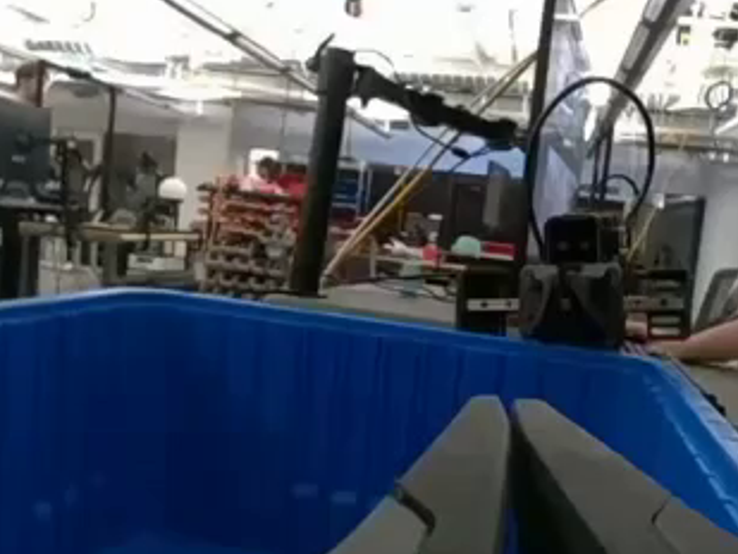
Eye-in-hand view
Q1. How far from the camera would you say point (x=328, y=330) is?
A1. 0.618 m

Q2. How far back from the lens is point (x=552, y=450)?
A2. 0.084 m

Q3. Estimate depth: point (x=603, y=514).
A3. 0.068 m

